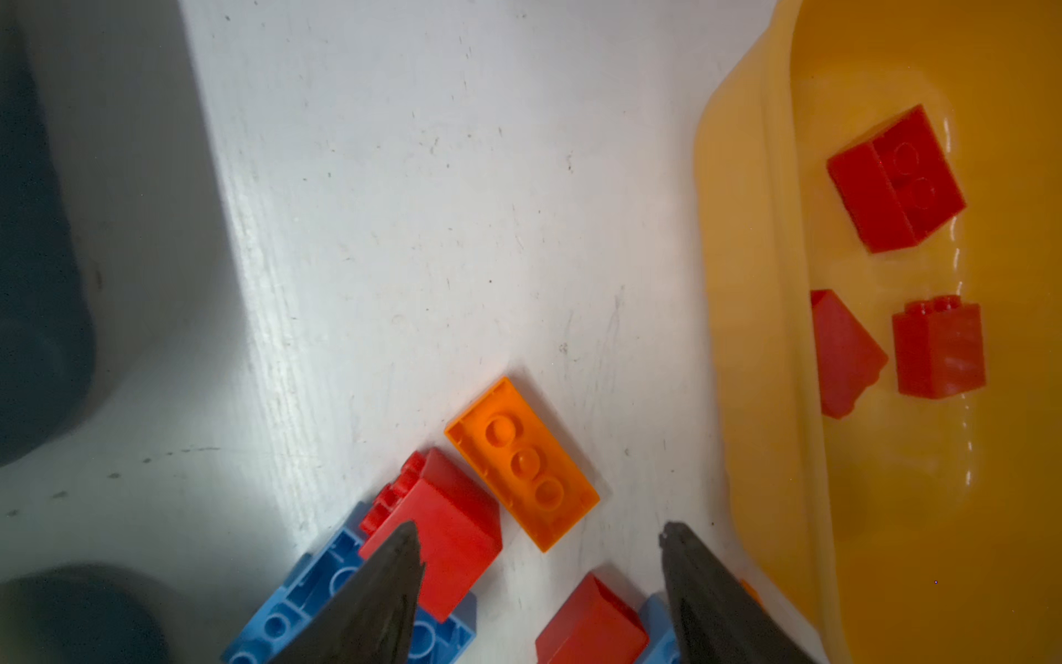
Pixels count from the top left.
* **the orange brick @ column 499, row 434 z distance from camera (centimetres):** 15
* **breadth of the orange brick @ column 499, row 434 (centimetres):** 3
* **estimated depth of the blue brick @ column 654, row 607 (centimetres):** 17
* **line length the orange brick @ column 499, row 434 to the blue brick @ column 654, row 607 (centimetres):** 11
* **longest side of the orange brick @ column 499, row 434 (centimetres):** 6
